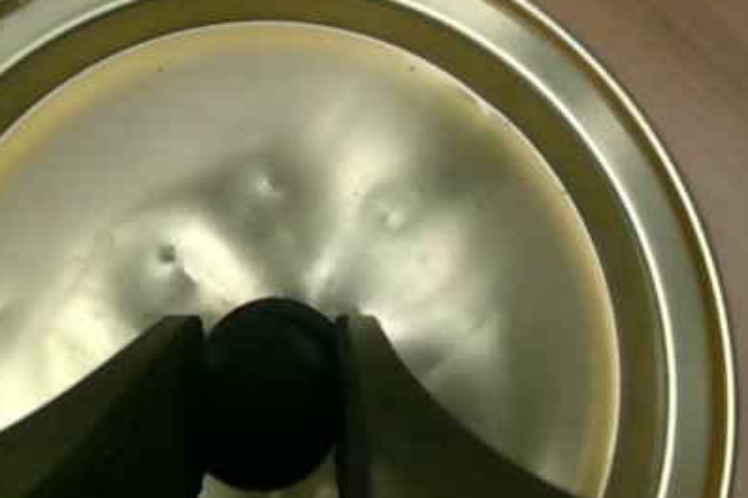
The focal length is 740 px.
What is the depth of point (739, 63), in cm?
31.6
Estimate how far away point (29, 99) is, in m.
0.154
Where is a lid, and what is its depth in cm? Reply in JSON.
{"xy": [204, 116], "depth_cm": 15.8}
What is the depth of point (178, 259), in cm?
15.3
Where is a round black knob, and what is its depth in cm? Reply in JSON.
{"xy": [270, 380], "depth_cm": 11.0}
